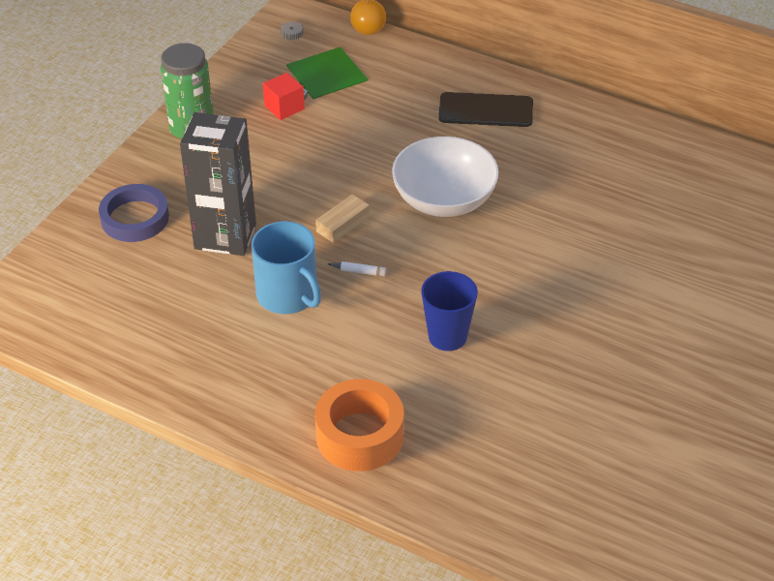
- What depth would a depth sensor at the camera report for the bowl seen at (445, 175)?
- 2.27 m.
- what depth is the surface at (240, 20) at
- Depth: 3.69 m.
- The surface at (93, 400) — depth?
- 1.98 m, roughly.
